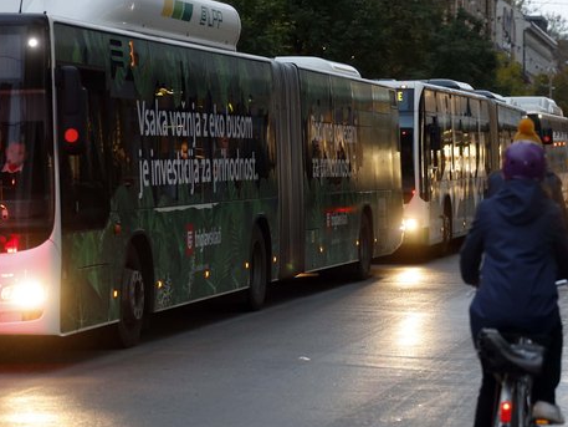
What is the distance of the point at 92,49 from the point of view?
1496cm

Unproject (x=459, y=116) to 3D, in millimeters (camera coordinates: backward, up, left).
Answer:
(-33892, 1885, -3405)

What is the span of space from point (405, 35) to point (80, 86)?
3747 cm

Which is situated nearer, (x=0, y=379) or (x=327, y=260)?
(x=0, y=379)

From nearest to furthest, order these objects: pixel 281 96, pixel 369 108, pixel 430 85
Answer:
pixel 281 96 → pixel 369 108 → pixel 430 85

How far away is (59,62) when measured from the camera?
1417 centimetres

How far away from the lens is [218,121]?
18.4 meters

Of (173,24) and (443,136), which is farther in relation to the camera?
(443,136)

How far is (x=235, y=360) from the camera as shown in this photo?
14.7 meters

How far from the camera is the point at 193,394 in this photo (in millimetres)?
12458

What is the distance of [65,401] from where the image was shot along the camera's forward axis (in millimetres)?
11958

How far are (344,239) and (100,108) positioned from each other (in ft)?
30.7

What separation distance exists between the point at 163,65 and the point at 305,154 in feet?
18.5

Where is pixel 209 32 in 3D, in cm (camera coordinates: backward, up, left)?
(-1870, 192, 79)

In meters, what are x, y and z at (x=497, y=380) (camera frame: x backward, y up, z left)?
(-7.84, -0.75, -0.96)

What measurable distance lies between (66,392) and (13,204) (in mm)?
2034

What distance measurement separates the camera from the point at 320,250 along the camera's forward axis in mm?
22531

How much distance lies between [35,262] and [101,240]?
1079 mm

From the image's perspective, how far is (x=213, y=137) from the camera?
18151 mm

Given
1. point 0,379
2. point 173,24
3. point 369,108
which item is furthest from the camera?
point 369,108

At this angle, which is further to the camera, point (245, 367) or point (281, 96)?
point (281, 96)

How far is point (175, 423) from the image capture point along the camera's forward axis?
11.0m

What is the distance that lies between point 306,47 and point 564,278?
40.4 metres
